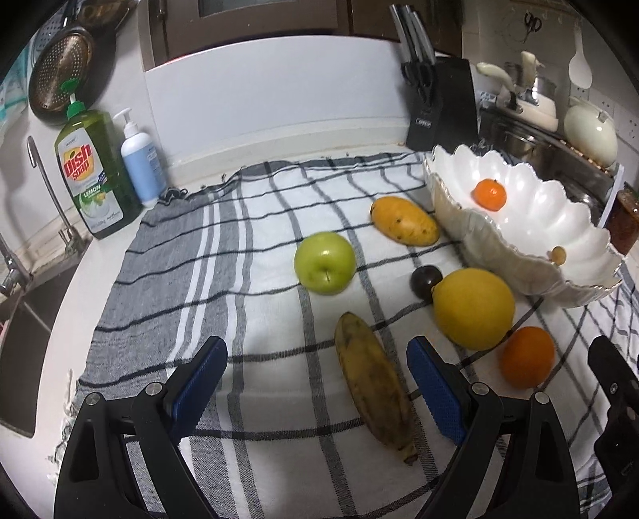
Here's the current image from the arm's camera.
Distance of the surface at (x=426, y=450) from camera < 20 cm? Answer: Yes.
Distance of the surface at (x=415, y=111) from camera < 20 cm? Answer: No.
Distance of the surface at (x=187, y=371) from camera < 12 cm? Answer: Yes.
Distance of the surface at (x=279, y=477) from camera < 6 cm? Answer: No.
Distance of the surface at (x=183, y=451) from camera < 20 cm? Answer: Yes.
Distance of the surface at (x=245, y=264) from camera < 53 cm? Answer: Yes.
